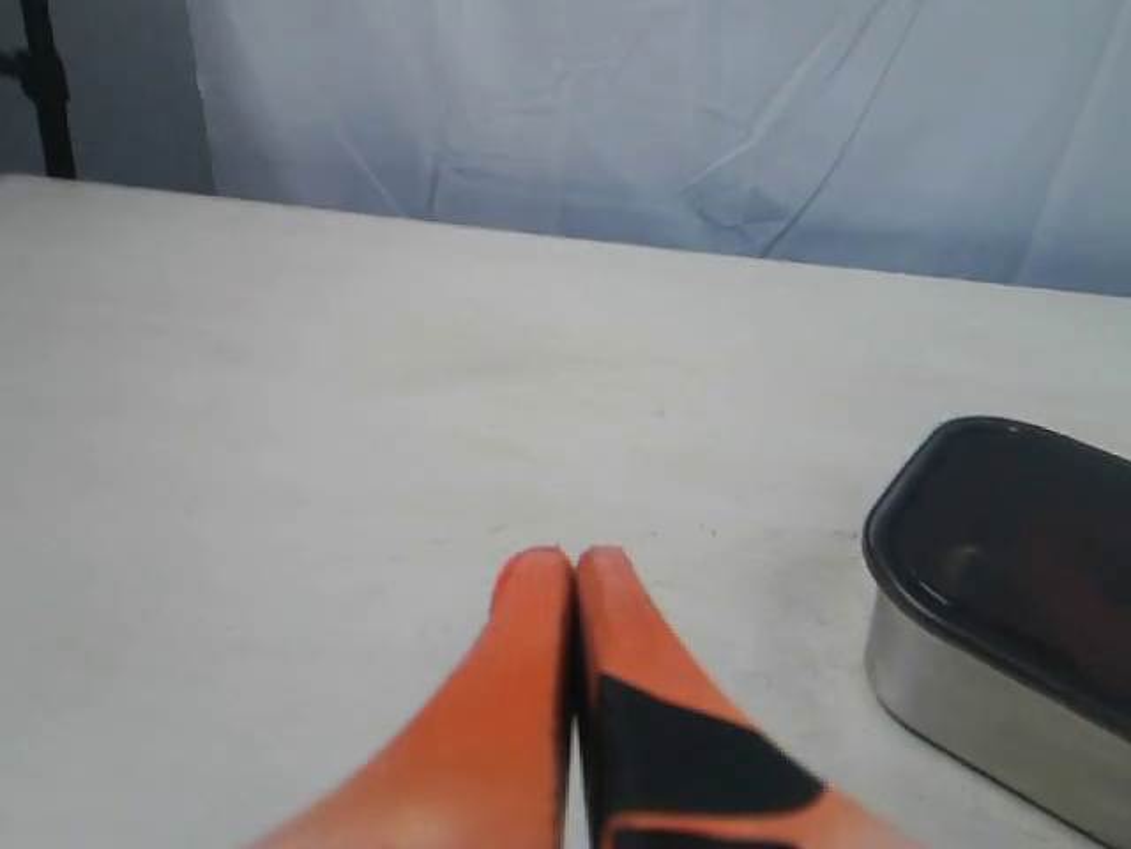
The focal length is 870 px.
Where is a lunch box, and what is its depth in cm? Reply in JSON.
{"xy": [964, 699], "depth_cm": 29.5}
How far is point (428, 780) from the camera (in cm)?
6.6
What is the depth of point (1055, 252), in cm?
75.9
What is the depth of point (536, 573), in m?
0.106
